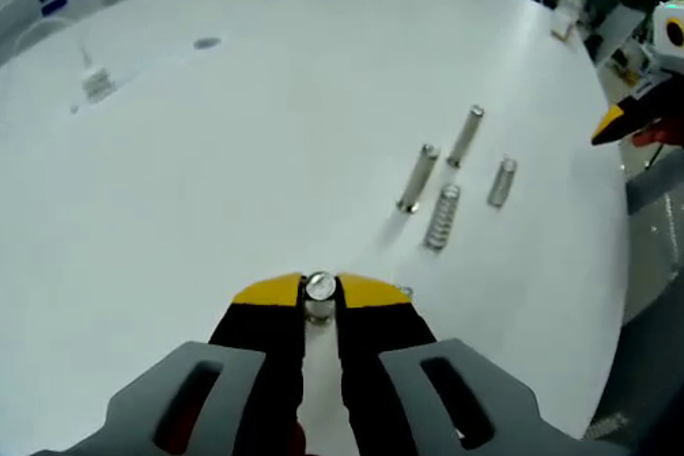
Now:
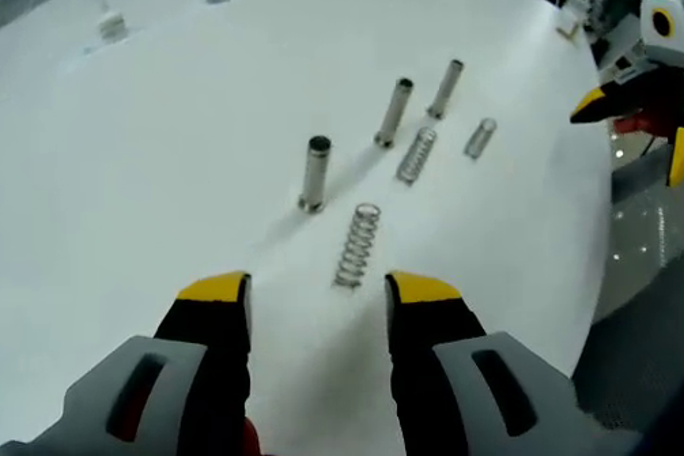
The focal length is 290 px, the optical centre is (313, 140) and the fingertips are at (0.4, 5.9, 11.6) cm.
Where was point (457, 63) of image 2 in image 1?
[476, 109]
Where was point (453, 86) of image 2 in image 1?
[473, 133]
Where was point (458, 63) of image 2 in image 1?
[477, 109]
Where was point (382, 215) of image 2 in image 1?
[414, 287]
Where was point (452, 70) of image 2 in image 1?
[470, 119]
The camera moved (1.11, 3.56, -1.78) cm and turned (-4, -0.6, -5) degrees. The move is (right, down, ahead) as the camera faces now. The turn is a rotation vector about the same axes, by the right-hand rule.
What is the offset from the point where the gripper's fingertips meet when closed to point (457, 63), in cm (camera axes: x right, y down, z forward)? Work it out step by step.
Same point in image 1: (476, 109)
Lens distortion: too large to triangulate
Estimated depth ≈ 20.9 cm
Right of the camera ≈ 11.7 cm
Down from the camera ≈ -6.3 cm
Offset = (right, down, depth) - fingertips = (11.7, -6.3, 20.9) - (0.4, 5.9, 11.6) = (11.3, -12.2, 9.3) cm
Is that point where the fingertips would close? no
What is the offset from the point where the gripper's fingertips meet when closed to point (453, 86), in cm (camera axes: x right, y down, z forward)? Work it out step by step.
Same point in image 1: (473, 133)
Lens distortion: too large to triangulate
Estimated depth ≈ 22.1 cm
Right of the camera ≈ 11.8 cm
Down from the camera ≈ -4.6 cm
Offset = (right, down, depth) - fingertips = (11.8, -4.6, 22.1) - (0.4, 5.9, 11.6) = (11.4, -10.5, 10.5) cm
Is that point where the fingertips would close? no
